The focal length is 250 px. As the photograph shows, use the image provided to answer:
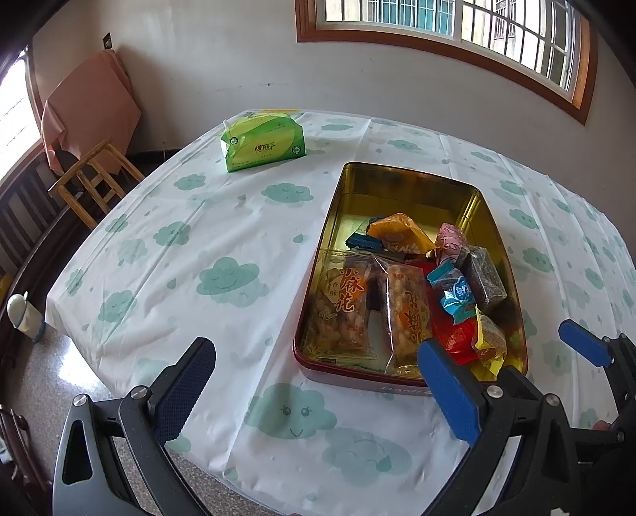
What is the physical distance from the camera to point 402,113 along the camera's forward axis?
3.176 ft

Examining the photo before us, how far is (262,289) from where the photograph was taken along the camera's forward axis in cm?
22.9

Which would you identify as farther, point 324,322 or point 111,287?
point 111,287

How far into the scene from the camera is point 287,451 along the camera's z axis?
14.2 cm

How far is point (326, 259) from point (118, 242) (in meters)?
0.32

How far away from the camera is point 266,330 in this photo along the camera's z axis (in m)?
0.20

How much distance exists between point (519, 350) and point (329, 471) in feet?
0.55

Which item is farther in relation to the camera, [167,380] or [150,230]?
[150,230]

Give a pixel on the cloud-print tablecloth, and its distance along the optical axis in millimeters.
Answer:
[199, 246], 267 millimeters

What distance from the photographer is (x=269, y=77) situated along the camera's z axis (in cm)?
101.9

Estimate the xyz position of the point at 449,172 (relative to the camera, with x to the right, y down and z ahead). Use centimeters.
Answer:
(23.2, -17.1, 35.9)

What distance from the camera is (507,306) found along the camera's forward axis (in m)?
0.17

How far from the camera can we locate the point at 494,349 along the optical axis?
0.14 meters

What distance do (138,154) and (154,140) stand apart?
1.105 feet

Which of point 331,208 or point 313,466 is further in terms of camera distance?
point 331,208

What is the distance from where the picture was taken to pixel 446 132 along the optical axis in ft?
3.12

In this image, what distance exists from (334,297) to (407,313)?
5.5 cm

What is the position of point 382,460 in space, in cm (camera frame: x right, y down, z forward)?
(4.9, 14.0, 13.5)
